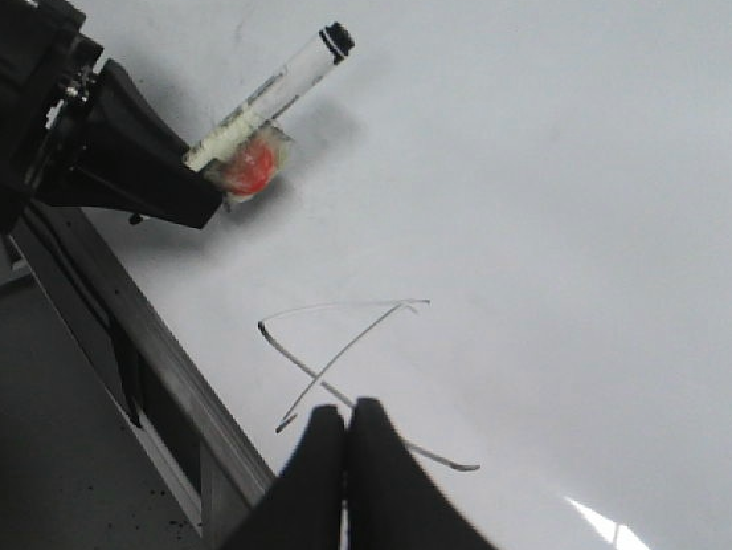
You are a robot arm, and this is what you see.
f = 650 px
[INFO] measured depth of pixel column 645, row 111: 10.6 inches
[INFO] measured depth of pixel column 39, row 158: 9.7 inches
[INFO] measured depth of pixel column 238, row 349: 13.3 inches
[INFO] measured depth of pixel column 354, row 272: 12.6 inches
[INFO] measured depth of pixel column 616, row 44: 10.9 inches
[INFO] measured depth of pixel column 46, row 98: 9.8 inches
